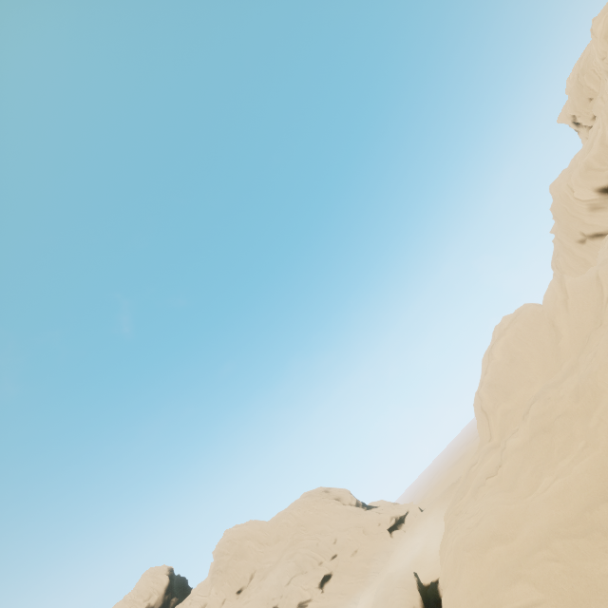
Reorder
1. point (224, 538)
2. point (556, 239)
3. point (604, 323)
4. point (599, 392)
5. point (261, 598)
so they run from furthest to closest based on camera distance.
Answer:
point (224, 538) > point (261, 598) > point (556, 239) > point (604, 323) > point (599, 392)

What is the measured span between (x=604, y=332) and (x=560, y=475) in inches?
257

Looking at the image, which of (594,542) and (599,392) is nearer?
(594,542)

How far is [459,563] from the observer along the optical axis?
1334 cm

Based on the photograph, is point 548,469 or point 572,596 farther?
point 548,469

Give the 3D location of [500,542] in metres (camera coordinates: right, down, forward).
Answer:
(8.03, 9.78, 12.45)

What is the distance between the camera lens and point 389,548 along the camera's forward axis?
51.2 meters

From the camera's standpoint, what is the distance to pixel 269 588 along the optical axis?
5406 centimetres

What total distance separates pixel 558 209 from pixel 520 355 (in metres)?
19.2

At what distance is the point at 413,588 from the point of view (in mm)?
32031

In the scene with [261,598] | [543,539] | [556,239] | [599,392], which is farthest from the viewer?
[261,598]

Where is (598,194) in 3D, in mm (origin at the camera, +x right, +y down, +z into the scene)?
(23605, -8809, 24406)

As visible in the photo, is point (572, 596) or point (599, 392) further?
point (599, 392)

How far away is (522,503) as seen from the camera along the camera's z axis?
42.9 feet

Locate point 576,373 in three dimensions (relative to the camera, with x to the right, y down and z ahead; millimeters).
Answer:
(12457, 3196, 13914)

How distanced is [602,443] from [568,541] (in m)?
3.87

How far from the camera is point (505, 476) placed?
15055mm

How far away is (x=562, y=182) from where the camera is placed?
26656 millimetres

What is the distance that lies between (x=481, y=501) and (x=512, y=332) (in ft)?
30.4

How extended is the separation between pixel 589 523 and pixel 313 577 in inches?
2268

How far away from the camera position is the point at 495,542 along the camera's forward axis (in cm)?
1252

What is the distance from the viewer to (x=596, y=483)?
11.3 meters

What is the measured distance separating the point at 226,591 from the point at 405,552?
3866 centimetres
